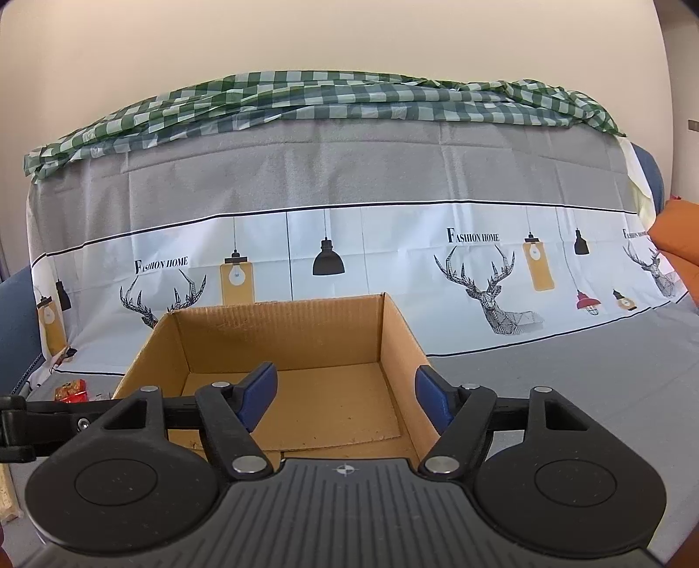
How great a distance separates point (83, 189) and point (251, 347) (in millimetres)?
519

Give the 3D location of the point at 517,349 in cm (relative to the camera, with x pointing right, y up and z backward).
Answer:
(28.6, -9.4, -48.7)

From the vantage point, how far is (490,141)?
2.030 ft

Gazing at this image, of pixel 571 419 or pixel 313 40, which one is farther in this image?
pixel 313 40

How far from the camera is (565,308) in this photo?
0.57m

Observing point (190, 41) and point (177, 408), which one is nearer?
point (177, 408)

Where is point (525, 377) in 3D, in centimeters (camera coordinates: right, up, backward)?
(26.8, -12.4, -42.2)

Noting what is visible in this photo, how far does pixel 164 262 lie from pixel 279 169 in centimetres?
27.7

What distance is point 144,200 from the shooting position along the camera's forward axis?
52.9cm

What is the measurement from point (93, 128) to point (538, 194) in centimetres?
97.9

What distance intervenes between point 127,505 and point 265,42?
86.5 cm

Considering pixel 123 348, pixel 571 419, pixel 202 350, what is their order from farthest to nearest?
pixel 123 348 → pixel 202 350 → pixel 571 419

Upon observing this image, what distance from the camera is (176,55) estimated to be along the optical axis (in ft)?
1.85

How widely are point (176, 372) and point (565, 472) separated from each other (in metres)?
0.42

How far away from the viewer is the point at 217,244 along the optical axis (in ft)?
1.84

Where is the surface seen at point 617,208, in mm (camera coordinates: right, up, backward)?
(804, 252, -692)

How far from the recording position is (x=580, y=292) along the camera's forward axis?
603 millimetres

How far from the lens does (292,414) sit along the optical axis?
0.36 meters

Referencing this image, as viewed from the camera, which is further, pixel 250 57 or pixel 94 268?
pixel 250 57

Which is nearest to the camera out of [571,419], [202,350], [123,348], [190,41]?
[571,419]

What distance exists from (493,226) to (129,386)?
67.4cm

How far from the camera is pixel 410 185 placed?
0.60 metres

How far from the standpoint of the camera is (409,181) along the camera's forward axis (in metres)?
0.60
